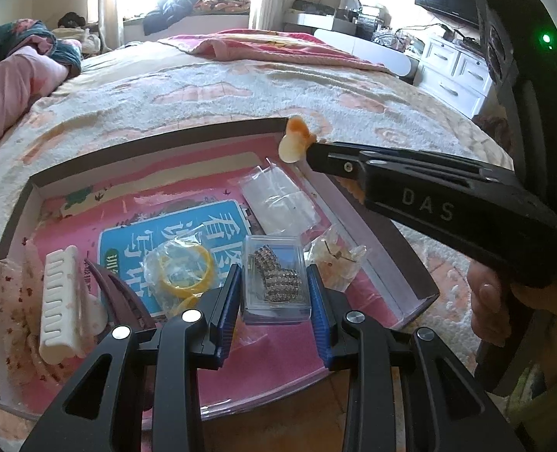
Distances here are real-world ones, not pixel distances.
| the spot at pixel x=123, y=38 to the spot at pixel x=385, y=143 straight line | 2646 mm. |
| the spot at pixel x=349, y=344-to-spot at pixel x=412, y=52 depth gap | 1097 mm. |
| the spot at pixel x=417, y=89 to the spot at pixel x=412, y=52 straight line | 959 mm. |
